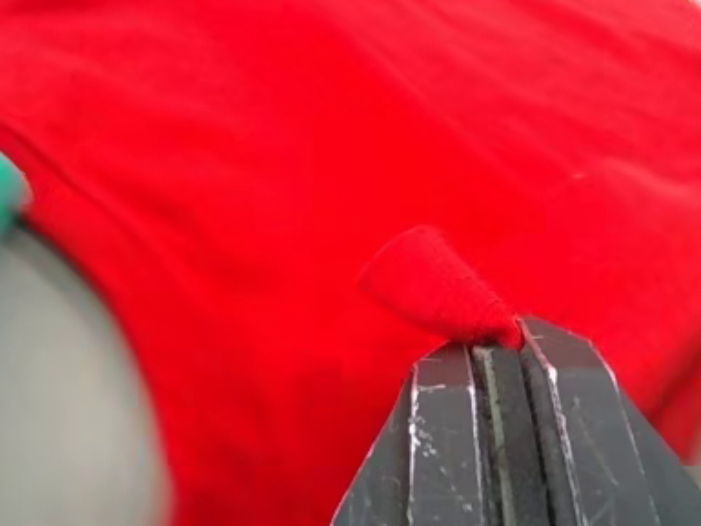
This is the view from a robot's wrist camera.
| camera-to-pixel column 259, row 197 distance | 7.9 inches |
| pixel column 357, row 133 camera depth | 9.0 inches |
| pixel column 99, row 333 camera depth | 7.1 inches |
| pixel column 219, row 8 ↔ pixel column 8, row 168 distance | 4.1 inches |
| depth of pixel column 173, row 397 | 6.4 inches |
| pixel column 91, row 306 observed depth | 7.3 inches |
